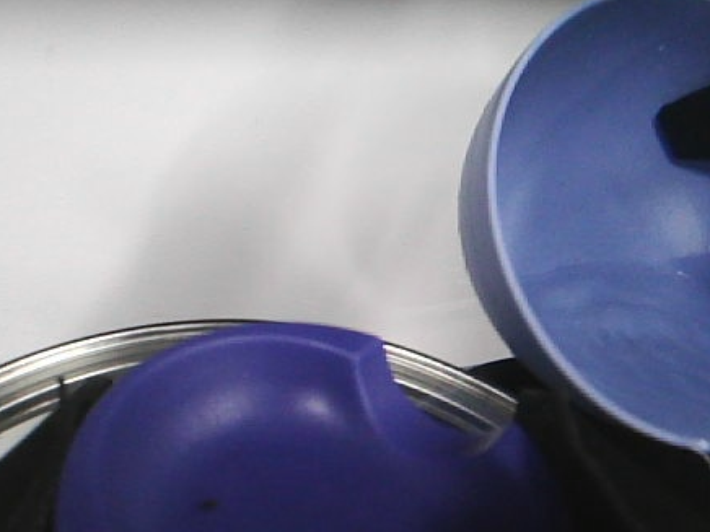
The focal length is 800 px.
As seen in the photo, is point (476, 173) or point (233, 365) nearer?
point (233, 365)

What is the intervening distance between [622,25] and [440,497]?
0.20m

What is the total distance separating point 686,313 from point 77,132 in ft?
0.91

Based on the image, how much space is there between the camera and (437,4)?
43.0 cm

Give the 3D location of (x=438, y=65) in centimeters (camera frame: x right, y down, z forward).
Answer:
(4.7, -11.3, 45.0)

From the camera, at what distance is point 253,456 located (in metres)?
0.10

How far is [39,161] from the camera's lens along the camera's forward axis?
0.38 metres

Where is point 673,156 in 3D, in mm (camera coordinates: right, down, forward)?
(117, -40, 300)

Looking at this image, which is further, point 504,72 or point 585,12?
point 504,72

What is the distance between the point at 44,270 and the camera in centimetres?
40.8

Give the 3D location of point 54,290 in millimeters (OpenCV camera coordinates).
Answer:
(-157, 13, 416)

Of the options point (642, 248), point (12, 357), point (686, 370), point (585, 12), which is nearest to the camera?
point (585, 12)

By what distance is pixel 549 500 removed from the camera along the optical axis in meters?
0.10

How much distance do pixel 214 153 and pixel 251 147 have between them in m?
0.02

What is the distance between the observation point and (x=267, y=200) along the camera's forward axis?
0.45m

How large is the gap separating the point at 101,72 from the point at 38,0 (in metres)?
0.04

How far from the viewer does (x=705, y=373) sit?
0.875ft

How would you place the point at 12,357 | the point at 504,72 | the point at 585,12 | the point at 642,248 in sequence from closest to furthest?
the point at 585,12, the point at 642,248, the point at 12,357, the point at 504,72

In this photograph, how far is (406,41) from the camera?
1.420ft

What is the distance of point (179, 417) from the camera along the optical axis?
10.4 centimetres

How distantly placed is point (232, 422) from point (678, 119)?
0.785 feet

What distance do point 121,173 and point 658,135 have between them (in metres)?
0.25

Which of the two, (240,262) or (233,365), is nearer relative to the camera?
(233,365)
